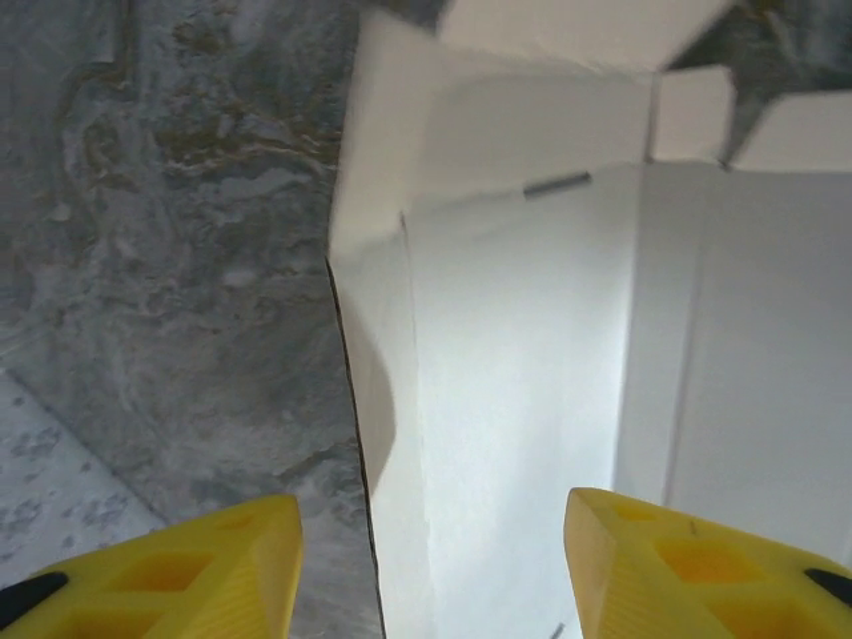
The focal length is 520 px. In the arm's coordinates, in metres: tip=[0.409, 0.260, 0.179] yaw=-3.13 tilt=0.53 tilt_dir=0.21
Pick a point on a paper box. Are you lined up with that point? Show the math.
Paper box: pixel (583, 305)
Going straight down, the gripper lands at: (622, 230)
Offset right in the image ≈ -0.009 m
Offset up in the image ≈ -0.035 m
Image right, in the arm's axes = (cos(yaw), sin(yaw)) = (cos(-3.13), sin(-3.13)) = (-1.000, -0.012)
Image up, in the arm's axes = (-sin(yaw), cos(yaw)) = (0.012, -1.000)
Move = offset right × image right + offset up × image up = -0.009 × (-1.000, -0.012) + (-0.035) × (0.012, -1.000) = (0.009, 0.035) m
Goal = tip + move = (0.409, 0.260) + (0.009, 0.035) = (0.418, 0.295) m
Length of the move = √(0.009² + 0.035²) = 0.036 m
Lined up (within 0.02 m)? 0.036 ≥ 0.02, so no
